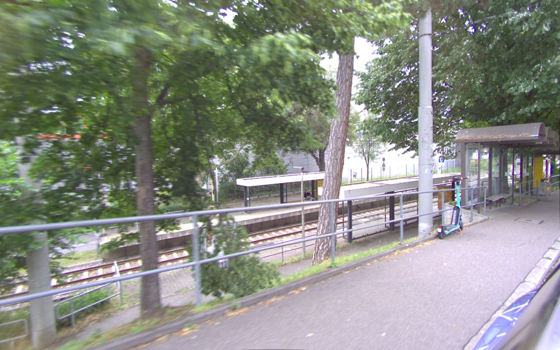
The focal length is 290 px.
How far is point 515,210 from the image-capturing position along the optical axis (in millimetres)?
10110

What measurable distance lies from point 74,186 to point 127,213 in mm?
1503

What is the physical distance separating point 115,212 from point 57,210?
68 centimetres

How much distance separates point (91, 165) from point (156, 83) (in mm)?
1303

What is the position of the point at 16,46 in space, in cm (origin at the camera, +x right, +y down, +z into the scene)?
(-162, -75, 180)

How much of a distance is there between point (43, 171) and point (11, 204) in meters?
1.03

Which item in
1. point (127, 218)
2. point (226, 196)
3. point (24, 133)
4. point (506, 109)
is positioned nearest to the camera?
point (24, 133)

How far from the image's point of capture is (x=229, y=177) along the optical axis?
131 ft

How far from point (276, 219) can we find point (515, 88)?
1745 cm

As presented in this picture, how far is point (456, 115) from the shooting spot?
16.0 metres

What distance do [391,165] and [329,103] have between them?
190 feet

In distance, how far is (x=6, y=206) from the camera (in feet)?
10.7

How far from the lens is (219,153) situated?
4.97 metres

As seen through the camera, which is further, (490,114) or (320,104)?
(490,114)

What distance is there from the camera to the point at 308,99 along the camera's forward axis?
11.5 ft

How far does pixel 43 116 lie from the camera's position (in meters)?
3.93

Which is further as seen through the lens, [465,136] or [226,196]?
[226,196]

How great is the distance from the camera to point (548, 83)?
845 cm

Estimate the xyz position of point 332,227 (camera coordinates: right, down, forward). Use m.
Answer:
(4.29, 4.08, 21.91)

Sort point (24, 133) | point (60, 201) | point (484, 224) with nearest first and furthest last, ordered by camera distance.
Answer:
point (24, 133), point (60, 201), point (484, 224)

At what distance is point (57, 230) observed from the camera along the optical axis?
27.4ft

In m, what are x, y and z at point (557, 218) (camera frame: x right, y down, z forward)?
(8.43, 1.35, 8.68)

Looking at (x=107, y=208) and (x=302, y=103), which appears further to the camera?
(x=107, y=208)
